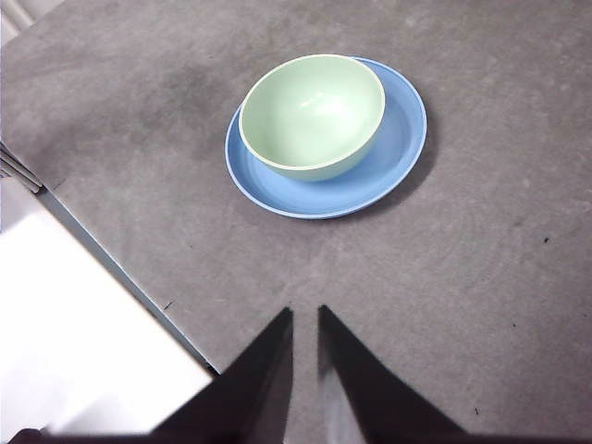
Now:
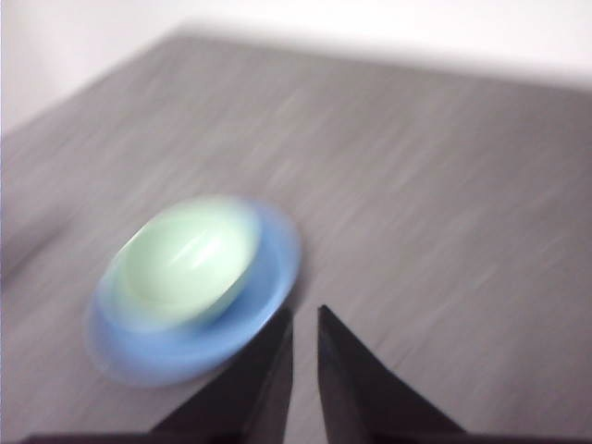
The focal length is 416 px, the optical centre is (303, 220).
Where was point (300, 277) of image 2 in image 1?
[424, 148]
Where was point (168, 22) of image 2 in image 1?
out of view
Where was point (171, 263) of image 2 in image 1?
[291, 116]
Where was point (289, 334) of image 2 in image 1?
on the gripper
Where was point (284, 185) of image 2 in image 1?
[417, 39]
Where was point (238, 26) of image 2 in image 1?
out of view
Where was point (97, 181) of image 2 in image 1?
[213, 17]
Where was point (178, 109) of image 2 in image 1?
out of view
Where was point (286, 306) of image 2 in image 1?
[406, 177]
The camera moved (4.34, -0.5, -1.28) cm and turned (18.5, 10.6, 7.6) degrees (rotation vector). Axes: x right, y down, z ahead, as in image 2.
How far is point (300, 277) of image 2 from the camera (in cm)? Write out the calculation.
Match in image 1: (424, 148)
Lens distortion: small
Without the rotation = (424, 148) rotated by (-18.5, -10.6, -7.6) degrees = (342, 274)
Parallax in x = 342 - 300 = 42 px
Pixels from centre = 342 - 303 = 39 px
Depth = (focal length · move right - pixels from centre · move ahead) / parallax = (416 · 4.34 - 39 · (-1.28)) / 42 = (1805.44 - (-49.92)) / 42 = 1855.36 / 42 = 44.2 cm
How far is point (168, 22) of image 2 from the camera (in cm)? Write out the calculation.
Match in image 1: out of view, so can't triangulate
Depth by eye ≈ 99.8 cm
